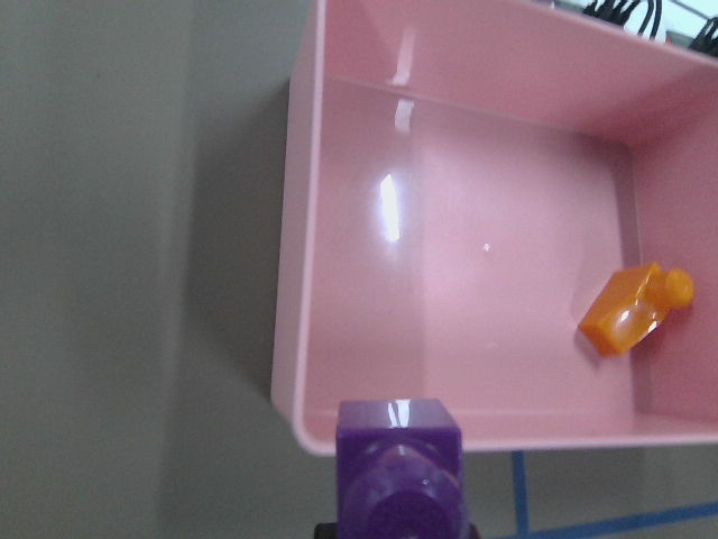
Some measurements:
[INFO] pixel (309, 481) observed depth: 31 centimeters
[INFO] lens-to-pixel (167, 445) distance: 29 centimeters
[INFO] distance from pixel (309, 481) to pixel (139, 460): 10 centimeters
[INFO] depth to pixel (42, 83): 30 centimeters
